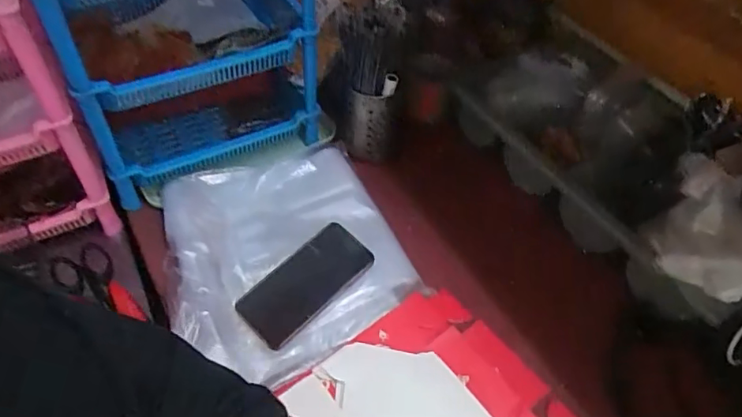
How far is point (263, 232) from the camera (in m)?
0.68
